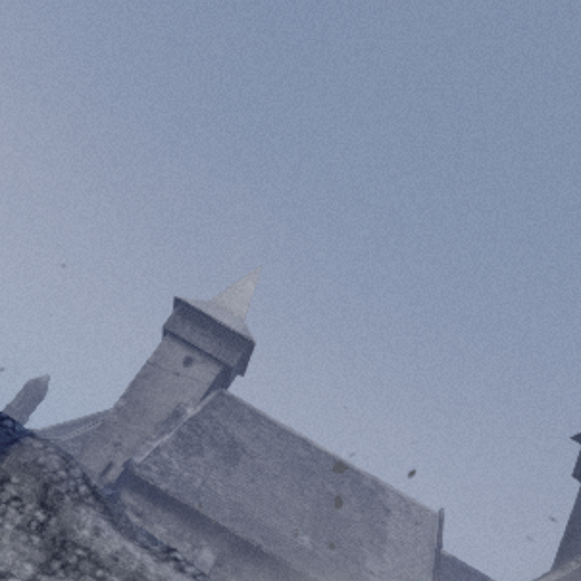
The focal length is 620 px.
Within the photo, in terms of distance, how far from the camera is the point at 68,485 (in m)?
5.70

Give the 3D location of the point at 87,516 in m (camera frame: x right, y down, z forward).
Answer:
(-1.87, 2.11, 5.51)

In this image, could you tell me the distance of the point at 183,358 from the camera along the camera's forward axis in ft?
93.6

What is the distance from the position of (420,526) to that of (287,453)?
7.03 m

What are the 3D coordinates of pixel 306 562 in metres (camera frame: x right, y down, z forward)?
(0.64, 10.58, 22.65)

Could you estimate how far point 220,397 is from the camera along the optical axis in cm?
2926

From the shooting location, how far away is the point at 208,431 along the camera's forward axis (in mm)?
26768

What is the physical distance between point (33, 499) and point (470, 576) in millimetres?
26399

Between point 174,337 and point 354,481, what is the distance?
35.7ft

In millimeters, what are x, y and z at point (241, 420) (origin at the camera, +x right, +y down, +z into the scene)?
(-2285, 6240, 28449)

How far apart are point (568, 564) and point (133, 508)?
1510cm

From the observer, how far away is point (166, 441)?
25.1 metres

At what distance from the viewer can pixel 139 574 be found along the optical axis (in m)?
5.25

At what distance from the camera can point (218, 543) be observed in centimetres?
2248

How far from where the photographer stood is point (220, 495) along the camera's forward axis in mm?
23802

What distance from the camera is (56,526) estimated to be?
213 inches

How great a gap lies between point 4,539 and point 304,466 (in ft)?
76.3

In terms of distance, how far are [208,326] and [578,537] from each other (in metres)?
18.0
